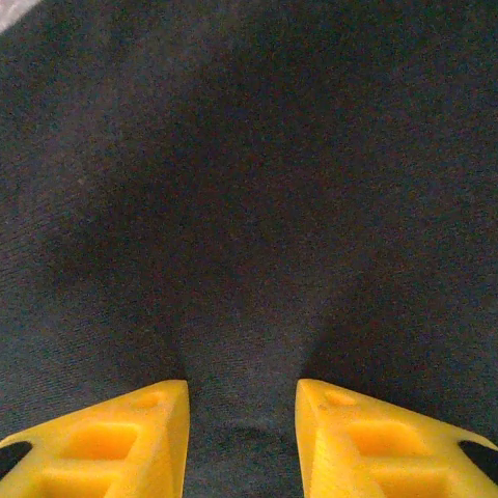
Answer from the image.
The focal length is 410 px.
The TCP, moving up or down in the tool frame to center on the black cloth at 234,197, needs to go 48mm up.
